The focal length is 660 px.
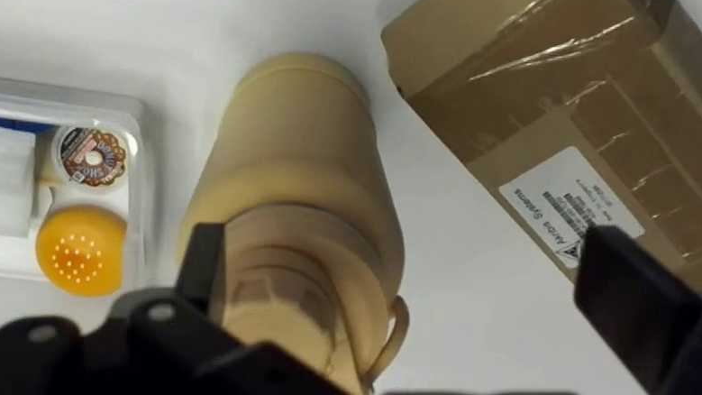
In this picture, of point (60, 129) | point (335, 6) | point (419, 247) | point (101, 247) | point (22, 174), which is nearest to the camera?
point (22, 174)

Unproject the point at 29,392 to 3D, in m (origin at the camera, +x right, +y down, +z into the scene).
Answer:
(-0.045, 0.028, 0.090)

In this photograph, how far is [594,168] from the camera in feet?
1.32

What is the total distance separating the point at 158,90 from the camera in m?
0.43

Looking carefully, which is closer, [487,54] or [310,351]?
[310,351]

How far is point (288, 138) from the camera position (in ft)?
0.88

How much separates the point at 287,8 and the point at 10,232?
0.779 feet

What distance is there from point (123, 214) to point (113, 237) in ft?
0.07

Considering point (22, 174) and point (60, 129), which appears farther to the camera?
point (60, 129)

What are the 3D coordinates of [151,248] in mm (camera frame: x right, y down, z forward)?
(-143, 37, 464)

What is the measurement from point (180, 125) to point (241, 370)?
370 millimetres

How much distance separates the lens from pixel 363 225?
240 millimetres

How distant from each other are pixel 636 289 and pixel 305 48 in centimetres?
31.6

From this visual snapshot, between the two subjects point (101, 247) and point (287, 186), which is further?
point (101, 247)

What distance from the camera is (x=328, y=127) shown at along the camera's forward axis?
11.59 inches

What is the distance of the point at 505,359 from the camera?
1.739 ft

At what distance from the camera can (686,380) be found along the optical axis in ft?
0.32

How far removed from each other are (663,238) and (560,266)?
0.06 m

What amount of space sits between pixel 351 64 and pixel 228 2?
88 millimetres

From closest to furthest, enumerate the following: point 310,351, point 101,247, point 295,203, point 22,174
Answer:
point 310,351
point 295,203
point 22,174
point 101,247

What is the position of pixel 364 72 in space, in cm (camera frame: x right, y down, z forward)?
(0.8, -8.2, 43.2)

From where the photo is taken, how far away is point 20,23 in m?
0.41

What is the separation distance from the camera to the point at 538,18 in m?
0.36
